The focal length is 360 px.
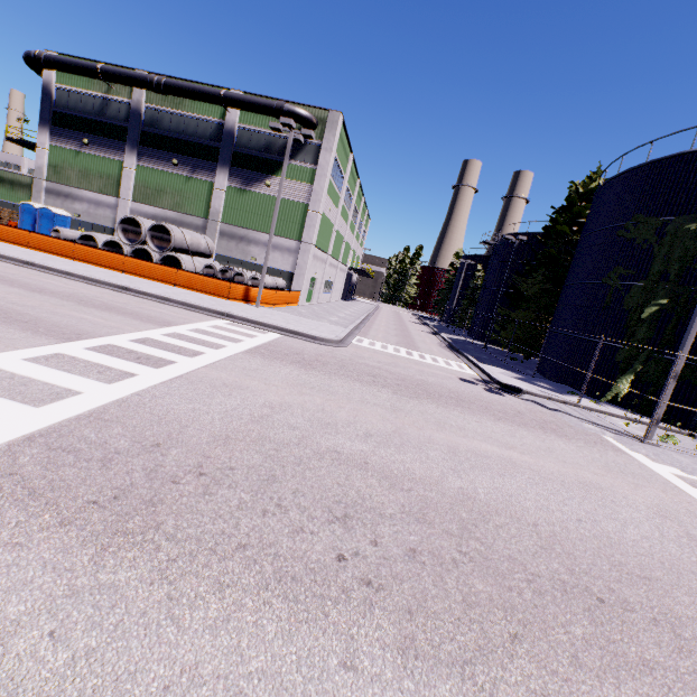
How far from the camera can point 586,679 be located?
3.21 metres

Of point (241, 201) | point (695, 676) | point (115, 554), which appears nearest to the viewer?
point (115, 554)

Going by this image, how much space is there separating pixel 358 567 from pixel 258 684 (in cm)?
148

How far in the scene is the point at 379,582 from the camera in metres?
3.72

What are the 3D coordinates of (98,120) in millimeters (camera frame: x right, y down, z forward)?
(-20694, -18862, 29463)

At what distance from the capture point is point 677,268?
52.3 feet

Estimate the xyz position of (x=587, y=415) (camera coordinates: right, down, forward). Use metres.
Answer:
(9.47, 2.63, 14.22)

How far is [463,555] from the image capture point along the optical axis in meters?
4.44

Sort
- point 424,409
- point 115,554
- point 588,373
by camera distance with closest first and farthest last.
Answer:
point 115,554, point 424,409, point 588,373

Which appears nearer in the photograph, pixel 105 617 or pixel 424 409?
pixel 105 617

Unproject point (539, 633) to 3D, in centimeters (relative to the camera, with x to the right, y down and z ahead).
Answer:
(189, 282, 357)

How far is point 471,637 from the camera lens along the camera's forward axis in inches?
132

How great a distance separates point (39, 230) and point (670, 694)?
40.5 metres

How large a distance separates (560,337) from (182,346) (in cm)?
2118

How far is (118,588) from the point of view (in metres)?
2.99

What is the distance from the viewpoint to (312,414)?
772 cm

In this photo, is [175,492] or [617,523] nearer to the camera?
[175,492]

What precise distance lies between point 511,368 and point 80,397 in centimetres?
2300

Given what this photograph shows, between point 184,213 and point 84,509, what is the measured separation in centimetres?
3081

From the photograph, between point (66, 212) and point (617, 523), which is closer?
point (617, 523)

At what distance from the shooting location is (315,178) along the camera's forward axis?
27981mm

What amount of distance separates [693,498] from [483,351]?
22.2 m

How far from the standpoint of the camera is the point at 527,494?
21.2 ft
